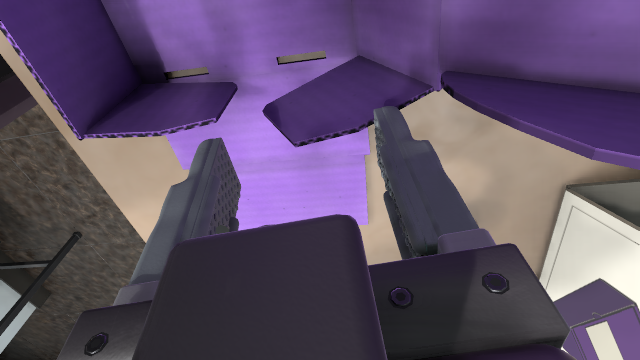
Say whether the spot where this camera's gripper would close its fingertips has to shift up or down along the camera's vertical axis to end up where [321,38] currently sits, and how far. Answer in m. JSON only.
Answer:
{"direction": "up", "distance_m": 0.065}

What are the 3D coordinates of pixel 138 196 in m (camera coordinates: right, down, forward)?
(-0.152, 0.014, 0.296)

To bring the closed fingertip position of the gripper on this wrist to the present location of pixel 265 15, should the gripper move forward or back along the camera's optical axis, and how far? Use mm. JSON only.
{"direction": "forward", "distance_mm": 34}

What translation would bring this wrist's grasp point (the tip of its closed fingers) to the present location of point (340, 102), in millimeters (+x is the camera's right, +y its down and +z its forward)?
(17, -23, 9)

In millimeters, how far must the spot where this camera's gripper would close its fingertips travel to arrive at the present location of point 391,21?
71

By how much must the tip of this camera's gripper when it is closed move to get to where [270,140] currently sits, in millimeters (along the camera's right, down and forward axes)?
(-27, -14, 86)

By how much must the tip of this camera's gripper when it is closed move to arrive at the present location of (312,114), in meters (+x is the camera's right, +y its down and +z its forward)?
(0.004, -0.017, 0.008)

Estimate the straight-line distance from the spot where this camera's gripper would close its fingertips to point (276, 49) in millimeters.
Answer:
78

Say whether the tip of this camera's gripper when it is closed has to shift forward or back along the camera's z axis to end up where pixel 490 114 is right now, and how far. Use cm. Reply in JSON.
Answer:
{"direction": "back", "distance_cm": 5.4}

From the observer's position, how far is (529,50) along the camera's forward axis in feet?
0.40

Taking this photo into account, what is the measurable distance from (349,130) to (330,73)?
5.6cm

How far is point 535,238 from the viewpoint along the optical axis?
28.3 cm

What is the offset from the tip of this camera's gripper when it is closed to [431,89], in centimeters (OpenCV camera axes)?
(5.6, -2.6, -0.3)

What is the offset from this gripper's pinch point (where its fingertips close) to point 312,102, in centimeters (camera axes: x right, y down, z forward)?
(0.4, -2.5, 1.7)

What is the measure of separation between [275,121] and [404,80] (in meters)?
0.06

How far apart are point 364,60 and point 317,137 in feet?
0.21

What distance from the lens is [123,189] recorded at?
0.29 m

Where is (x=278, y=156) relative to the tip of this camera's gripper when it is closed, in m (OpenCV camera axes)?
(-0.022, -0.003, 0.094)

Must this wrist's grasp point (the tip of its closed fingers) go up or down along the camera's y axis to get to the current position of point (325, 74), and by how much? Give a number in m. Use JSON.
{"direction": "up", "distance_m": 0.044}

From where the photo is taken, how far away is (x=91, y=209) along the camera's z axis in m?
1.54
